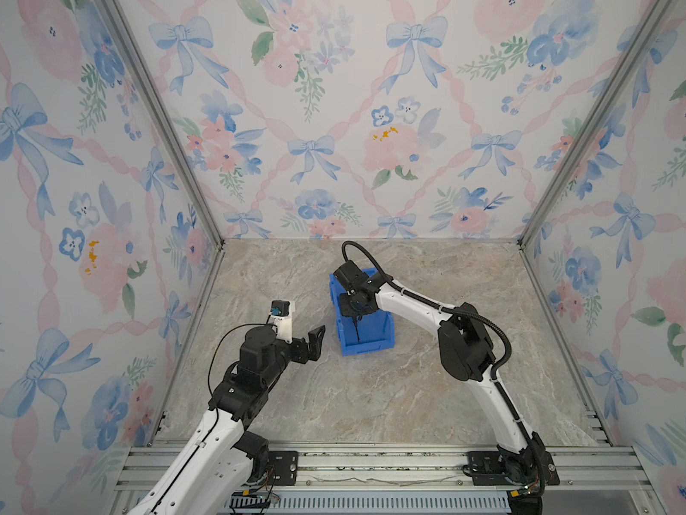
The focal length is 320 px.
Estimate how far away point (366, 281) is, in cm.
75.0
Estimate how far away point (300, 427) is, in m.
0.818
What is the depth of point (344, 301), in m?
0.905
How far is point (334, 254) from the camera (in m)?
1.189
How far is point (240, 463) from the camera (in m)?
0.616
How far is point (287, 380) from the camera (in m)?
0.892
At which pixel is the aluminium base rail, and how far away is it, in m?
(322, 468), 0.769 m
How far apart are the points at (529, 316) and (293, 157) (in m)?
0.901
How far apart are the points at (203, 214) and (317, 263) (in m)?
0.436
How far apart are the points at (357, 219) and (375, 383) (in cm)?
59.2
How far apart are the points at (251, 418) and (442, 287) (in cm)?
74.7
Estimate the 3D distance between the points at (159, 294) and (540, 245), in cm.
127.0
